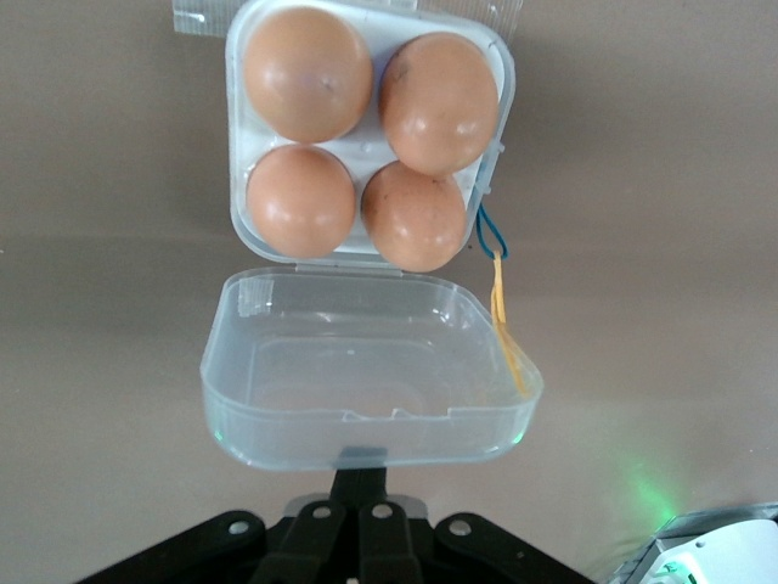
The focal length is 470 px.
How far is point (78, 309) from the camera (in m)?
0.236
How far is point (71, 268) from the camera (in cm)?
22.2
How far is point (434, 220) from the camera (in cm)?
17.9
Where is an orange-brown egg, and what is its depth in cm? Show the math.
Location: (415, 218)
Opposite edges: (362, 205), (464, 233)
Size in the image = sqrt((464 - 362)^2 + (233 - 205)^2) = 106 px
Actual size: about 4.2 cm
Depth = focal length * actual size / size in the image = 470 * 4.2 / 106 = 18.6 cm
